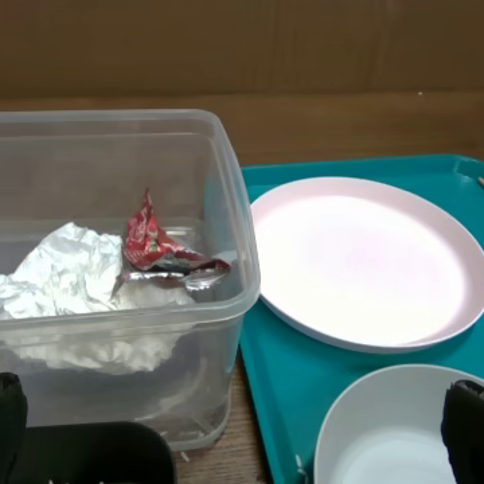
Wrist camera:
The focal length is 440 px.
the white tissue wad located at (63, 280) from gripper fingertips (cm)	19.9
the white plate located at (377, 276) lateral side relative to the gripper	right
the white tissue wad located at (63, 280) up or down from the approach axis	down
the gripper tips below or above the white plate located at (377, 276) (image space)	below
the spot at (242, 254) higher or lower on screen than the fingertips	higher
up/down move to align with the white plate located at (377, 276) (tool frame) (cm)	down: 9.5
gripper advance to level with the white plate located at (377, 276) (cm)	21.4
